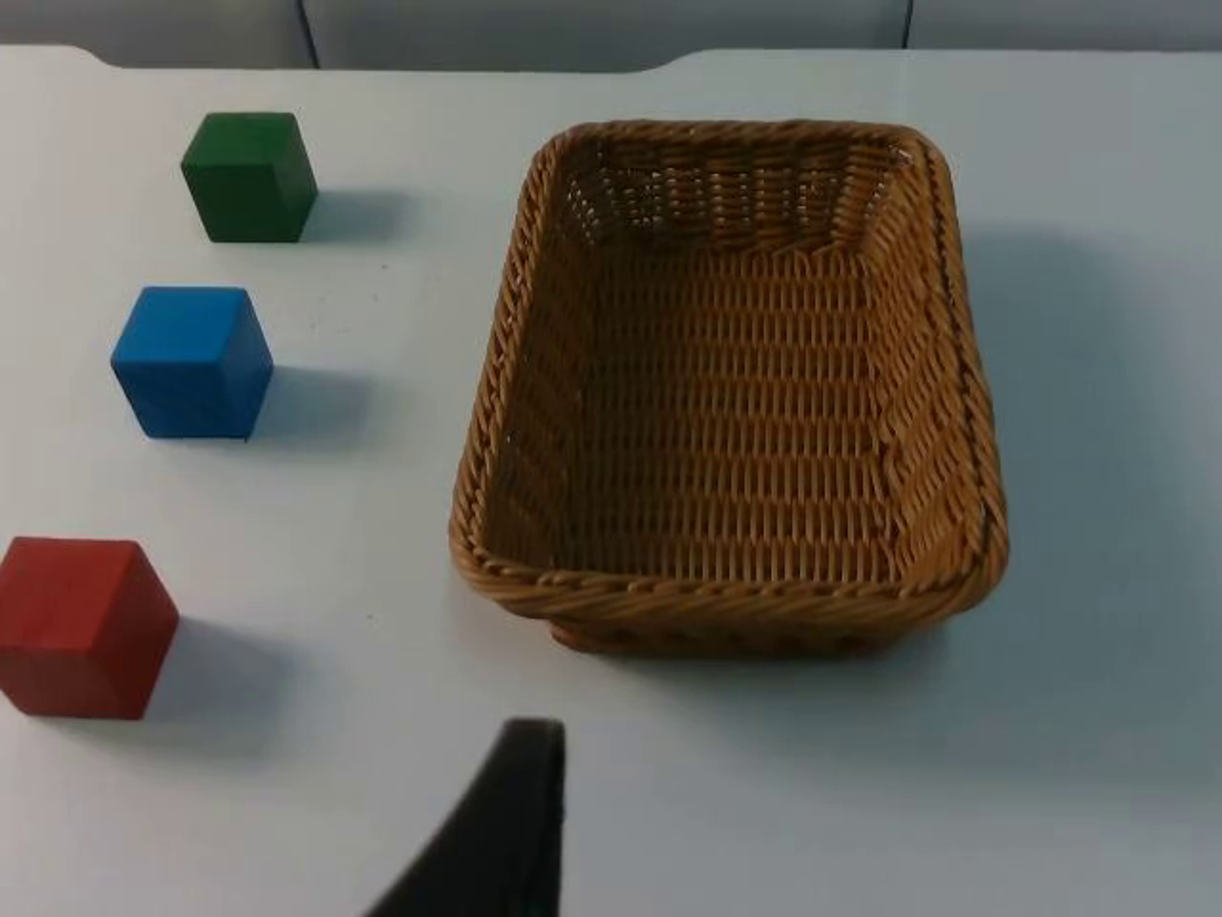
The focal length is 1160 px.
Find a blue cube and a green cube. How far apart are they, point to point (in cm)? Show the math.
Blue cube: at (188, 362), depth ≈ 50.8 cm
Green cube: at (251, 172), depth ≈ 60.8 cm
Difference across the image ≈ 10.9 cm
Depth difference = 60.8 − 50.8 = 10.0 cm
Total distance = √(difference across the image² + depth difference²) = √(10.9² + 10.0²) = 14.8 cm
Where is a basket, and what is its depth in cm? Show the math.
Position in the image: (501, 461)
Opposite edges: (478, 388), (988, 388)
Apparent span = 988 − 478 = 510 px
Physical span ≈ 19.8 cm
Distance = focal length × physical span ÷ apparent span = 1160 × 19.8 ÷ 510 = 45.0 cm
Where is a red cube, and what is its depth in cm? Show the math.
Position in the image: (83, 623)
Opposite edges: (85, 716), (91, 538)
Apparent span = √((91 − 85)² + (716 − 538)²) = 178 px
Physical span ≈ 6.7 cm
Distance = focal length × physical span ÷ apparent span = 1160 × 6.7 ÷ 178 = 43.7 cm
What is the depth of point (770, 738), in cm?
42.8
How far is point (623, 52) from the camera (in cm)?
80.6
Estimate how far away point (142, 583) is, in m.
0.439
